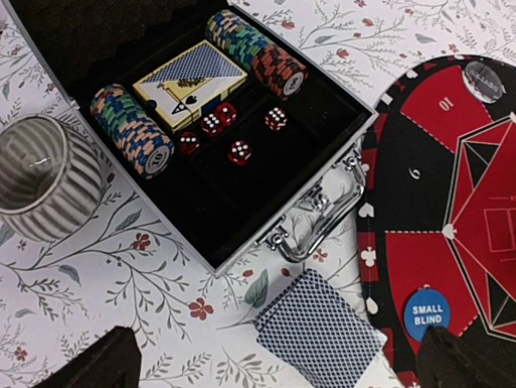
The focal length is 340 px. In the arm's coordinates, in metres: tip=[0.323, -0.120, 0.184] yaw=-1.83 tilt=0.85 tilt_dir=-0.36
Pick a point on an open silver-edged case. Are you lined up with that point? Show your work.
Open silver-edged case: at (291, 181)
Where the gripper would land if lowered vertically: (256, 328)
Gap right in the image ~ 0.026 m
Gap up in the image ~ 0.112 m
Image right, in the arm's axes = (cos(yaw), sin(yaw)) = (cos(-1.83), sin(-1.83)) = (-0.256, -0.967)
Image up, in the arm's axes = (-sin(yaw), cos(yaw)) = (0.967, -0.256)
Move = gap right * image right + gap up * image up = 0.026 * (-0.256, -0.967) + 0.112 * (0.967, -0.256) = (0.102, -0.054) m
Target = tip + move = (0.323, -0.120) + (0.102, -0.054) = (0.425, -0.174) m
Distance to move = sqrt(0.102**2 + (-0.054)**2) = 0.115 m
Lined up (within 0.02 m)? 0.115 >= 0.02, so no
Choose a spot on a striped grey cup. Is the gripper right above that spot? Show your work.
Striped grey cup: at (40, 175)
Where the gripper would land if lowered vertically: (256, 328)
Gap right in the image ~ -0.210 m
Gap up in the image ~ 0.120 m
Image right, in the arm's axes = (cos(yaw), sin(yaw)) = (cos(-1.83), sin(-1.83)) = (-0.256, -0.967)
Image up, in the arm's axes = (-sin(yaw), cos(yaw)) = (0.967, -0.256)
Move = gap right * image right + gap up * image up = -0.210 * (-0.256, -0.967) + 0.120 * (0.967, -0.256) = (0.170, 0.172) m
Target = tip + move = (0.323, -0.120) + (0.170, 0.172) = (0.493, 0.052) m
Distance to move = sqrt(0.170**2 + 0.172**2) = 0.242 m
Lined up (within 0.02 m)? 0.242 >= 0.02, so no
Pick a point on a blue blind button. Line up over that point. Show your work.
Blue blind button: at (426, 310)
Where the gripper would land if lowered vertically: (256, 328)
Gap right in the image ~ 0.152 m
Gap up in the image ~ 0.006 m
Image right, in the arm's axes = (cos(yaw), sin(yaw)) = (cos(-1.83), sin(-1.83)) = (-0.256, -0.967)
Image up, in the arm's axes = (-sin(yaw), cos(yaw)) = (0.967, -0.256)
Move = gap right * image right + gap up * image up = 0.152 * (-0.256, -0.967) + 0.006 * (0.967, -0.256) = (-0.033, -0.149) m
Target = tip + move = (0.323, -0.120) + (-0.033, -0.149) = (0.290, -0.269) m
Distance to move = sqrt((-0.033)**2 + (-0.149)**2) = 0.153 m
Already lined up (within 0.02 m)? 0.153 >= 0.02, so no
